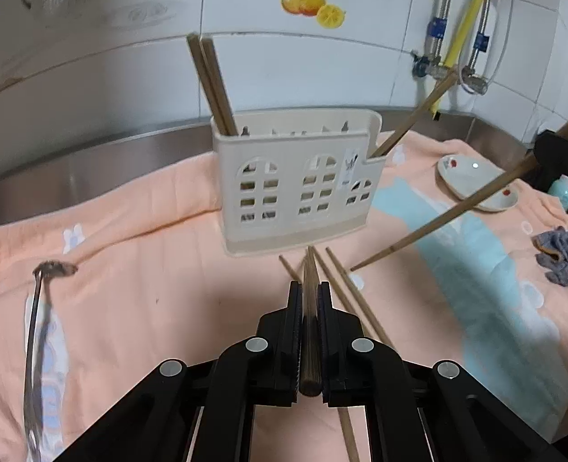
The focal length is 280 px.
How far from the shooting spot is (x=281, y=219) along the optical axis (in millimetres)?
295

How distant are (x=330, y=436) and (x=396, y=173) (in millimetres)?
445

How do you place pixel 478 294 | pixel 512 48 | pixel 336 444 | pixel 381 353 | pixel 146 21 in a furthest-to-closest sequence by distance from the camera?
1. pixel 512 48
2. pixel 478 294
3. pixel 146 21
4. pixel 336 444
5. pixel 381 353

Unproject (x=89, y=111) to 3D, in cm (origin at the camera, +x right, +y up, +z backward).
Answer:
(-23.8, 13.8, -25.1)

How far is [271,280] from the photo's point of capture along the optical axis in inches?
11.42

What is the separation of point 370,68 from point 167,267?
0.412 meters

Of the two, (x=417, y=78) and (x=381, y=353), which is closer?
(x=381, y=353)

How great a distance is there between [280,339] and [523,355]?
0.325m

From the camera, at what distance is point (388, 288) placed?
0.952ft

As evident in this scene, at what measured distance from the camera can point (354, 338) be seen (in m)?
0.083

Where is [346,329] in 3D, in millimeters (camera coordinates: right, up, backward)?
(21, -34, -89)

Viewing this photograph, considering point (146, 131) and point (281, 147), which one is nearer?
point (281, 147)

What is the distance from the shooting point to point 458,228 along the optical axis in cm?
37.6

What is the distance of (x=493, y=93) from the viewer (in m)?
0.473

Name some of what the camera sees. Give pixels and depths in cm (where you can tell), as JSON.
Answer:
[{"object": "cream utensil holder", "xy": [298, 190], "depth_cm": 27.5}, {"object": "peach towel", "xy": [150, 289], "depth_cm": 26.4}, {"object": "small white dish", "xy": [478, 181]}, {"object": "dark chopstick", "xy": [309, 334], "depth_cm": 9.3}]

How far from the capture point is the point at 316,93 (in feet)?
1.224

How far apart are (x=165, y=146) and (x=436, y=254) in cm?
37.4

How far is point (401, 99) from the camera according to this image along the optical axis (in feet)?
1.453
